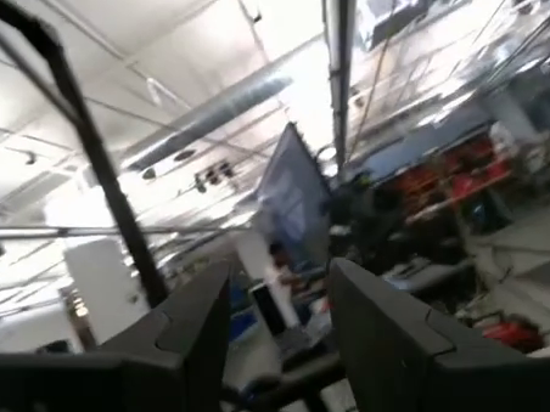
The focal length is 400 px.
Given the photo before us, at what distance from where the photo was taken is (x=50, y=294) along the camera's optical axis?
464.9 centimetres

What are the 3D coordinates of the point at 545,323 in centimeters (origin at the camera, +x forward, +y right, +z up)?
(284.3, 186.4, -81.7)

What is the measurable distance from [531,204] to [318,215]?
4.54m

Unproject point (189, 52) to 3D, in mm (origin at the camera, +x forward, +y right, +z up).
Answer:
(3199, -711, 1266)

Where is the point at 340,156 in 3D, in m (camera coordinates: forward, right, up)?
(4.831, 0.775, 0.602)

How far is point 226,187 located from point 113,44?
2624 mm

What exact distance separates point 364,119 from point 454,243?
4.65m

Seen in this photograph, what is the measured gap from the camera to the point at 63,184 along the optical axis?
378.3 centimetres

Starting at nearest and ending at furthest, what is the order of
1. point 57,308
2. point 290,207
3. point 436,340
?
point 436,340
point 290,207
point 57,308

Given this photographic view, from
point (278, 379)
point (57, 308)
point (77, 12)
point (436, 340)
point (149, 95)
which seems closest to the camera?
point (436, 340)

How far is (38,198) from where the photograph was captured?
381.6 centimetres

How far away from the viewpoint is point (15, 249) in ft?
14.46

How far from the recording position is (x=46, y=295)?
182.62 inches

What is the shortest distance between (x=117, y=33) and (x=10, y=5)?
224.7cm

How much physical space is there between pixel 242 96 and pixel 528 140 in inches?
132.77

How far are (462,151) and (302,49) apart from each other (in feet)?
8.00

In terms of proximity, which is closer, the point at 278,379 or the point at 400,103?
the point at 278,379

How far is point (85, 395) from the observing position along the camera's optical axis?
1.28 inches

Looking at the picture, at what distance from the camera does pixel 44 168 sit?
11.578ft

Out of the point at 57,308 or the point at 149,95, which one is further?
the point at 57,308

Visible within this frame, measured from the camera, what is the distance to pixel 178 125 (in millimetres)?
3766

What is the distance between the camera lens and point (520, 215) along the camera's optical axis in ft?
15.52

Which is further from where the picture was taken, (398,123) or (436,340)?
(398,123)
